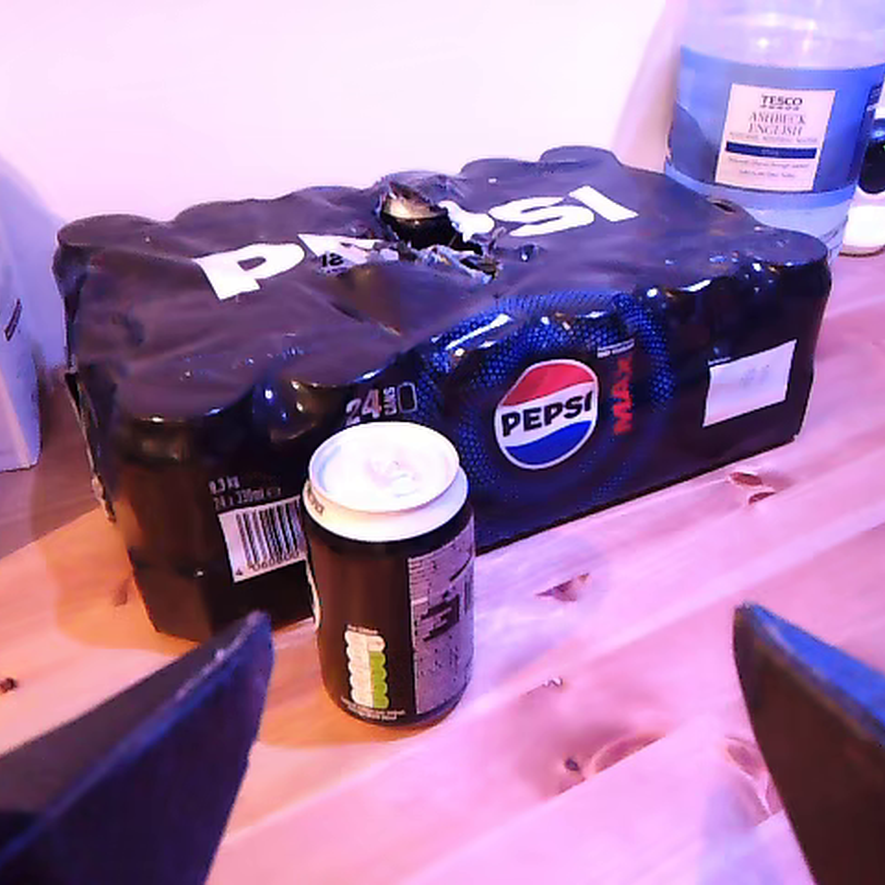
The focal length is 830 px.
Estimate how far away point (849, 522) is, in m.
0.450
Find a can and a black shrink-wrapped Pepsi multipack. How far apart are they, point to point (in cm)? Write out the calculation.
Can: pixel (388, 511), depth ≈ 28.1 cm
Black shrink-wrapped Pepsi multipack: pixel (596, 327), depth ≈ 40.0 cm
Gap across the image ≈ 11.9 cm
Depth gap = 40.0 − 28.1 = 11.9 cm
Total distance = √(gap across the image² + depth gap²) = √(11.9² + 11.9²) = 16.8 cm
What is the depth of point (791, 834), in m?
0.305
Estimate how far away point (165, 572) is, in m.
0.354
